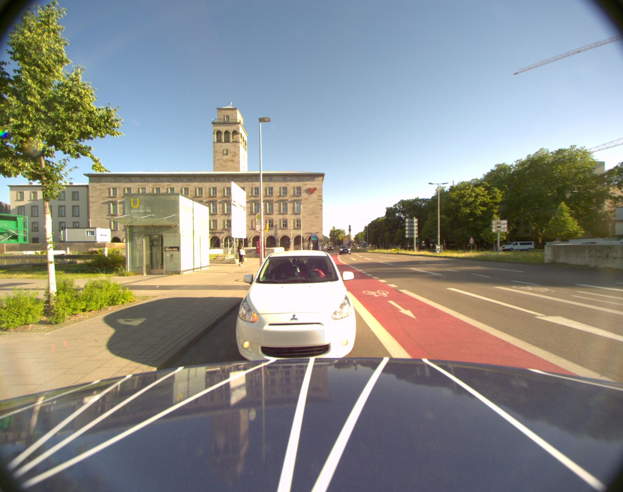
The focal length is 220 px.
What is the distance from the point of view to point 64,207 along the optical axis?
5849 centimetres

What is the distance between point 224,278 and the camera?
11073 mm

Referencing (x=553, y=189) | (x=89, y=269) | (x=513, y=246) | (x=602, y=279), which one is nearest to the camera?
(x=602, y=279)

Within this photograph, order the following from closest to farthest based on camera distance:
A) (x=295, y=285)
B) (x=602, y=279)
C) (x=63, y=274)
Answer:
1. (x=295, y=285)
2. (x=602, y=279)
3. (x=63, y=274)

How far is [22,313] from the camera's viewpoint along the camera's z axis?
13.0 ft

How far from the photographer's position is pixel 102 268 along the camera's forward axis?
44.6ft

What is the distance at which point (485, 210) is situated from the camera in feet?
178

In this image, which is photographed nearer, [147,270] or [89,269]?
[147,270]

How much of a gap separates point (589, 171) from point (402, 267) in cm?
7071

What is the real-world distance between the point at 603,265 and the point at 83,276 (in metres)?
25.3

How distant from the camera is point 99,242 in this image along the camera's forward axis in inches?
1686

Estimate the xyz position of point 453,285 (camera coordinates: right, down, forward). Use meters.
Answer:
(5.43, 1.43, 8.41)

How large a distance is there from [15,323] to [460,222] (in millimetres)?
71223

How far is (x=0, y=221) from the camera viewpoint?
42.6 metres

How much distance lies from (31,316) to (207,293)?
12.4 ft

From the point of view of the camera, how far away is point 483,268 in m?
12.9

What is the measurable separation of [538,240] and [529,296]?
77.8 m

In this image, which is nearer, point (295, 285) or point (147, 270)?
point (295, 285)

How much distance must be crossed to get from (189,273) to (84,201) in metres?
72.3

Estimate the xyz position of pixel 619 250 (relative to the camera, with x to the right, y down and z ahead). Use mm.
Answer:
(13335, 102, 9512)

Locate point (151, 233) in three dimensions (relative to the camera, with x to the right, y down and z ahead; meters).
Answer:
(-8.26, -0.75, 11.23)

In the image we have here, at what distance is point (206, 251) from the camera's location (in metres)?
14.3

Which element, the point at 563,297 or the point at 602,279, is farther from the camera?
the point at 602,279
